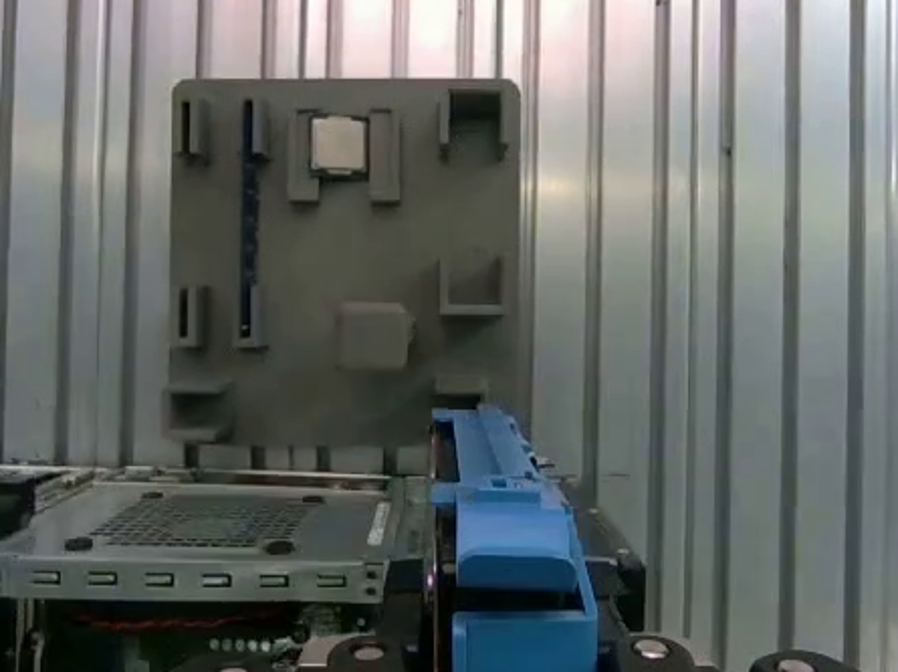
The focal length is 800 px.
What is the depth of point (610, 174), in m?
0.485
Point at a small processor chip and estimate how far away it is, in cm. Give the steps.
Pixel: (338, 142)
Edges: (338, 116), (338, 174)
Span in pixels = 174 − 116 = 58 px
Real span ≈ 3.4 cm
Depth = focal length × real span / span in pixels = 800 × 3.4 / 58 = 46.9 cm
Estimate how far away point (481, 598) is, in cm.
11.7
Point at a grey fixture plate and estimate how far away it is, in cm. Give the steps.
Pixel: (342, 271)
Edges: (170, 274), (521, 274)
Span in pixels = 521 − 170 = 351 px
Real span ≈ 20.8 cm
Depth = focal length × real span / span in pixels = 800 × 20.8 / 351 = 47.4 cm
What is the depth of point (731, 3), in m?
0.492
